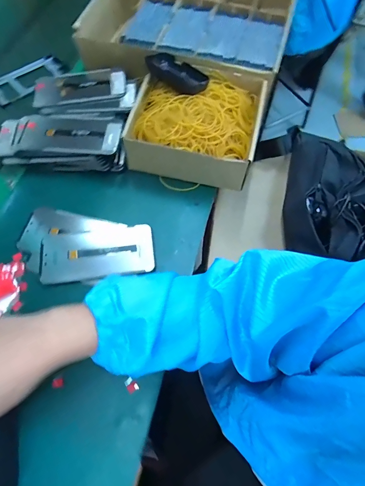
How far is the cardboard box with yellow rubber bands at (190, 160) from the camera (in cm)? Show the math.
Endpoints: (128, 115), (257, 142)
Physical size ≈ 21.4 cm
Size in the image = √((257 - 128)² + (142 - 115)²) = 132 px
Focal length ≈ 300 px
Distance from the camera = focal length · physical size / size in the image = 300 · 21.4 / 132 = 48.6 cm
